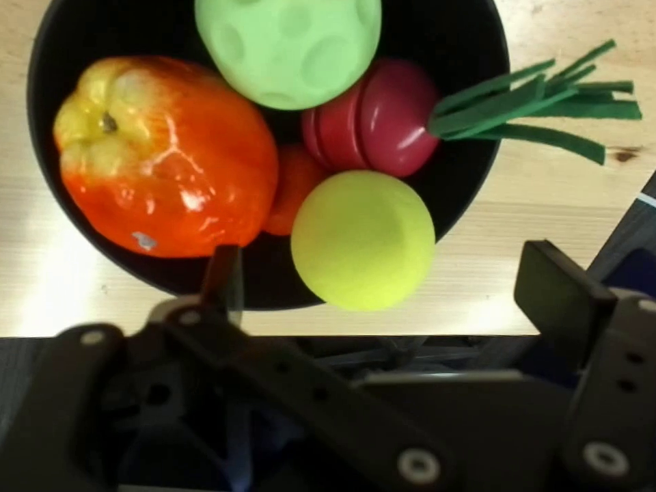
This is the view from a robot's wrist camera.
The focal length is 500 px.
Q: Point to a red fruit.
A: x=174, y=156
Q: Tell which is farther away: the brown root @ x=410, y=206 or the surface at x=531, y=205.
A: Not in this picture.
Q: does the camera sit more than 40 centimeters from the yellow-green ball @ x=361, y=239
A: Nope.
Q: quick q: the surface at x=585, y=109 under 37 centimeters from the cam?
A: Yep.
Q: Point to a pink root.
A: x=398, y=115
